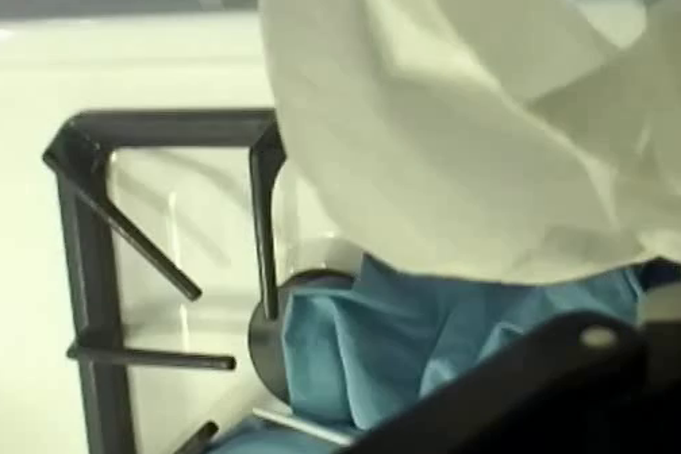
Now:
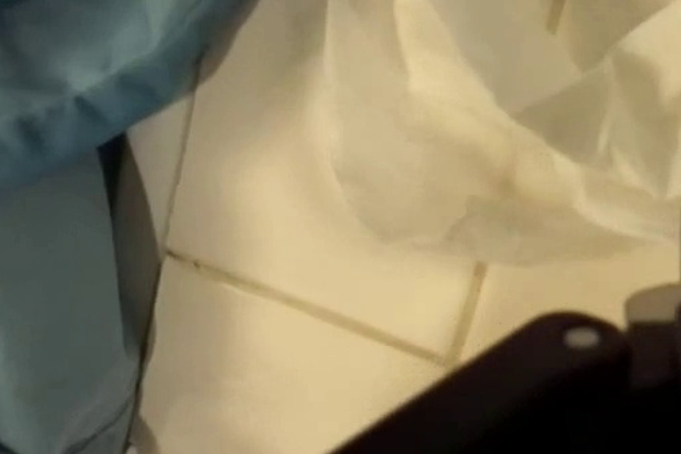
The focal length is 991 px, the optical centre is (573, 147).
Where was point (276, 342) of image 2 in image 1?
out of view
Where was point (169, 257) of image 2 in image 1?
out of view
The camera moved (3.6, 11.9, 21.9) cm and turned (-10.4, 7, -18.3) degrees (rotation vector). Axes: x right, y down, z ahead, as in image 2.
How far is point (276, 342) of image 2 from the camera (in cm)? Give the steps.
Match in image 1: out of view, so can't triangulate
Depth ≈ 25.2 cm
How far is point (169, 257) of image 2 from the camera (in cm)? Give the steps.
Match in image 1: out of view, so can't triangulate
Depth ≈ 25.4 cm
